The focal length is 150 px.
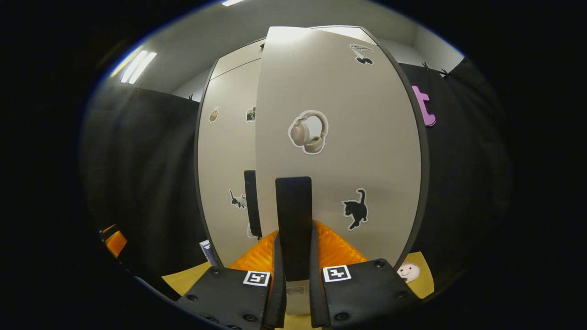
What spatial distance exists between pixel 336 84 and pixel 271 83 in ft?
0.275

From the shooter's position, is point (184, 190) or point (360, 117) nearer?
point (360, 117)

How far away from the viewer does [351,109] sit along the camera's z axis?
0.141m

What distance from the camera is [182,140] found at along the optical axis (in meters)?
0.771

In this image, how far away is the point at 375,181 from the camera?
0.137 metres

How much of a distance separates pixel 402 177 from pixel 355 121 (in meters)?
0.088

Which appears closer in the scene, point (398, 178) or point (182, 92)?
point (398, 178)

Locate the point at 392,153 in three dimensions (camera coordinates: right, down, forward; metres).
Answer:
(0.106, -0.018, 0.132)

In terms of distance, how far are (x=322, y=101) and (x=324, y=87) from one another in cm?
2.5

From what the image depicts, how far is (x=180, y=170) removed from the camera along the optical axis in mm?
742

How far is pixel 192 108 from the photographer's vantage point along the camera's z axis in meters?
0.842

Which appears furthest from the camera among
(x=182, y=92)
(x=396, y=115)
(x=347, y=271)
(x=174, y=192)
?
(x=182, y=92)

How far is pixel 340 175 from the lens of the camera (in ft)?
0.473

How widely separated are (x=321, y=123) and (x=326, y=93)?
46mm

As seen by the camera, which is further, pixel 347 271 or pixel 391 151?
pixel 391 151

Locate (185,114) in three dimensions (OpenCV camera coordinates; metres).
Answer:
(-0.813, -0.461, 0.808)

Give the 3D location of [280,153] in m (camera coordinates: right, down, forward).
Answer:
(-0.014, -0.018, 0.154)

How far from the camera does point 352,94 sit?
0.140m

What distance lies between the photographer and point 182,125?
781 millimetres

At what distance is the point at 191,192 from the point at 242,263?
0.947m

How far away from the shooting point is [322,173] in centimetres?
14.7

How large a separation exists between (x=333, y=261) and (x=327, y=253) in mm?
11

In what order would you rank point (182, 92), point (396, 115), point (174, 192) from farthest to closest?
point (182, 92)
point (174, 192)
point (396, 115)
